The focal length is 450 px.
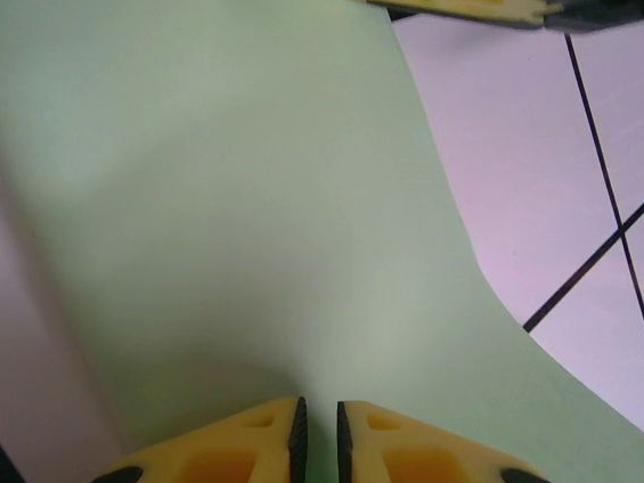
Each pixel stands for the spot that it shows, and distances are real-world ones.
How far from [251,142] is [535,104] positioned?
106 mm

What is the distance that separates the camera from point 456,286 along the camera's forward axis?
4.88 inches

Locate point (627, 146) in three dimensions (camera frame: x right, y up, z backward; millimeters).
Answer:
(125, 39, -186)

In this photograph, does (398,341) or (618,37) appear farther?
(618,37)

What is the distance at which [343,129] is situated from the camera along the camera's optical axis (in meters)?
0.106

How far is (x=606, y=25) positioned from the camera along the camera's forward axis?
84 mm

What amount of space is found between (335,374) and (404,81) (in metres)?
0.076

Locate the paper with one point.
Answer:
(238, 209)

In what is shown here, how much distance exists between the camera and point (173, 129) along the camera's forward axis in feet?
0.274

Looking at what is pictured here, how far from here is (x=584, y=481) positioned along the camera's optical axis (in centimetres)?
15.7

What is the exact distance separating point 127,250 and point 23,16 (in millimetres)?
41

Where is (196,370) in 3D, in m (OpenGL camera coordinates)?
(-0.023, -0.024, -0.083)

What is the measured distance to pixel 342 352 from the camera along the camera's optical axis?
0.333 feet

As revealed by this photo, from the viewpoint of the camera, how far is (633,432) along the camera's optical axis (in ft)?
0.580

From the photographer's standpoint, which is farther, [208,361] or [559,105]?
[559,105]

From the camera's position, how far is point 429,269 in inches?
4.67

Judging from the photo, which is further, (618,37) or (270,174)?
(618,37)
